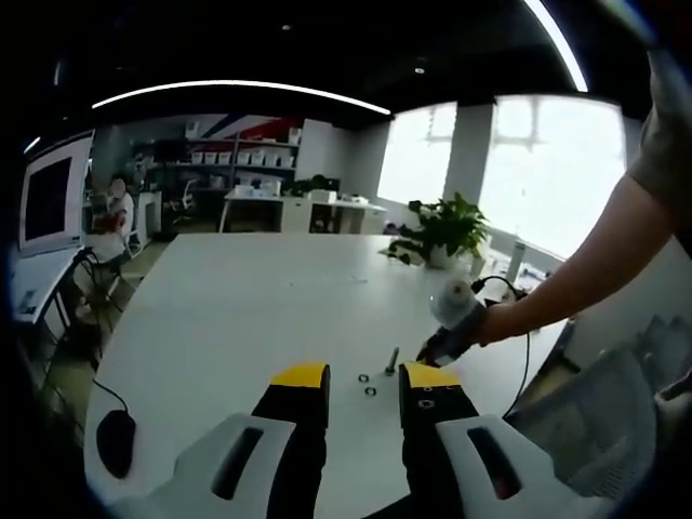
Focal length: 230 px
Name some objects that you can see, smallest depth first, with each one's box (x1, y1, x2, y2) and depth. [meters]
1. green potted plant: [388, 192, 488, 268], 0.955 m
2. white storage bin: [308, 189, 337, 203], 3.081 m
3. white storage bin: [237, 151, 250, 165], 4.235 m
4. white storage bin: [251, 150, 265, 165], 4.376 m
5. white storage bin: [289, 128, 302, 145], 4.548 m

